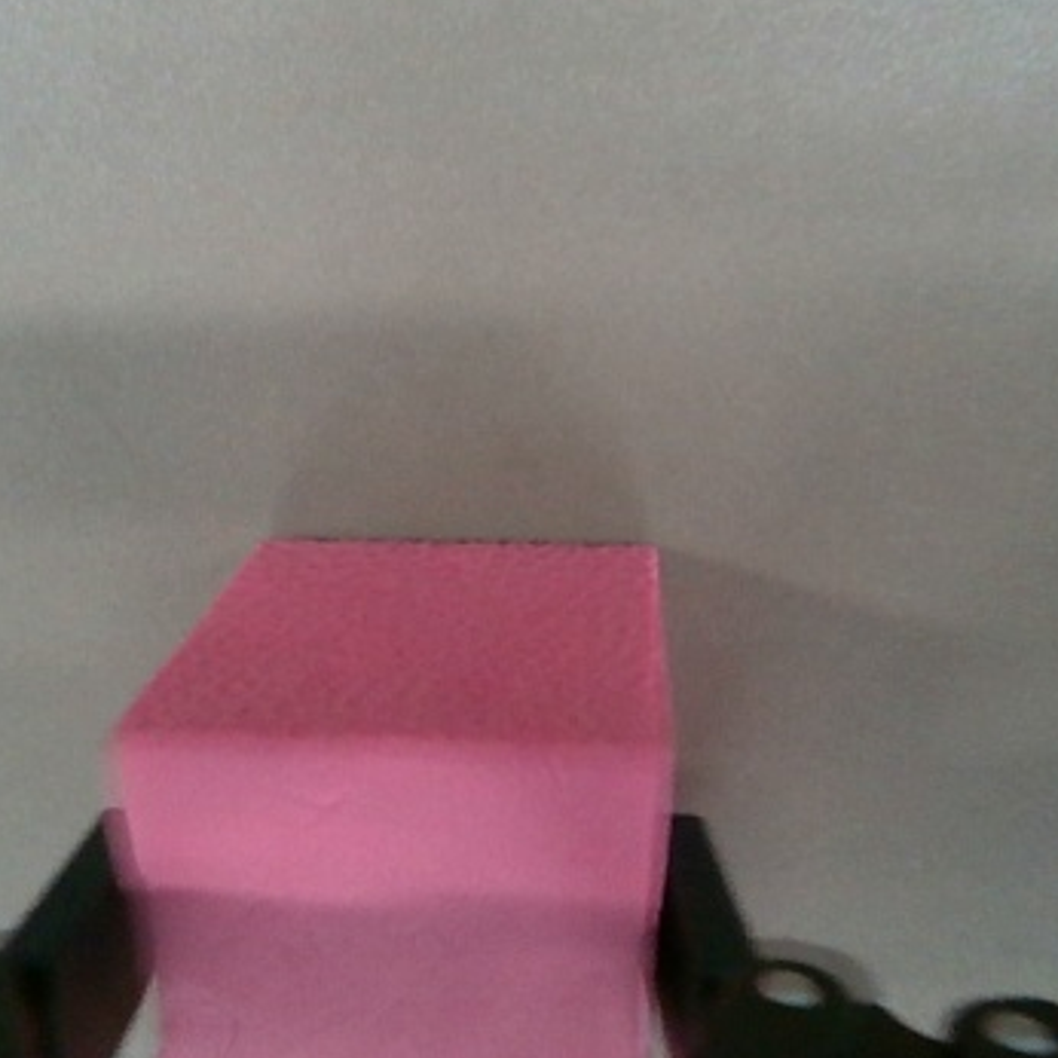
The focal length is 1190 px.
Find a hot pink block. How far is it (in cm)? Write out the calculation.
Pixel: (392, 775)
Edge pixels: (126, 860), (662, 860)
Apparent span = 662 - 126 = 536 px
True span ≈ 5.7 cm
Distance from the camera = focal length × true span / apparent span = 1190 × 5.7 / 536 = 12.7 cm
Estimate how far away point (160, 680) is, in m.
0.133
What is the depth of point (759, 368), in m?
0.163
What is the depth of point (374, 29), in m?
0.157
